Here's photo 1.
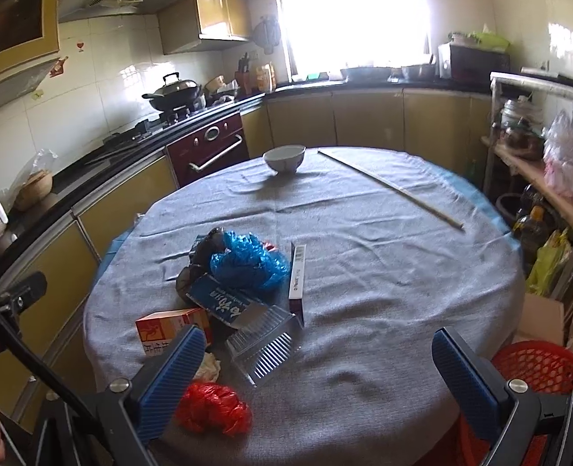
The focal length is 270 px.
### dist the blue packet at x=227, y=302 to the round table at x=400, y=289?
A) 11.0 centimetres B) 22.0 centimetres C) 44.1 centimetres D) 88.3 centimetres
B

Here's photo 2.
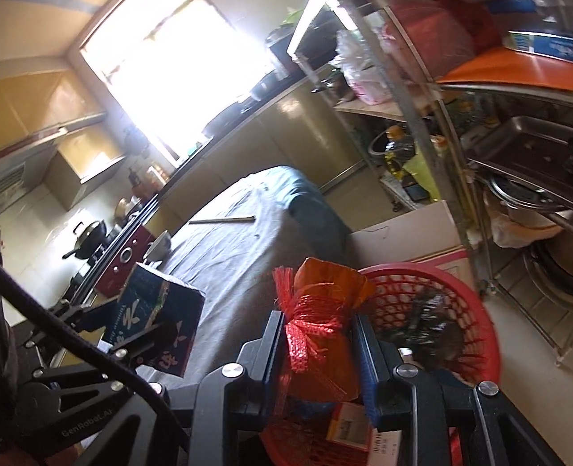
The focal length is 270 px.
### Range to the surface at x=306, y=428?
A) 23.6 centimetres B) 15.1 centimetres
A

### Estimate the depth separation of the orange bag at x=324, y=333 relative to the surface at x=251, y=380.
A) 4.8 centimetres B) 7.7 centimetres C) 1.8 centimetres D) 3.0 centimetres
D

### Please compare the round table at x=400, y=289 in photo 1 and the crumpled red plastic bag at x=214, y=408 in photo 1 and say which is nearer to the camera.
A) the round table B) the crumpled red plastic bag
B

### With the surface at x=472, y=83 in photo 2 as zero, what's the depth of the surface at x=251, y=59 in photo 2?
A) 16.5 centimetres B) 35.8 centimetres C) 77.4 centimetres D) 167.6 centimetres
D

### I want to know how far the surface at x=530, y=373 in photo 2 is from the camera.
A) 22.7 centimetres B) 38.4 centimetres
B

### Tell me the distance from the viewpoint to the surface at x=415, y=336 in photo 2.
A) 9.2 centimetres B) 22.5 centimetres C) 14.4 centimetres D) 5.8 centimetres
B

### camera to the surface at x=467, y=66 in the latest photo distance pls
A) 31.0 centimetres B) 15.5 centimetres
A

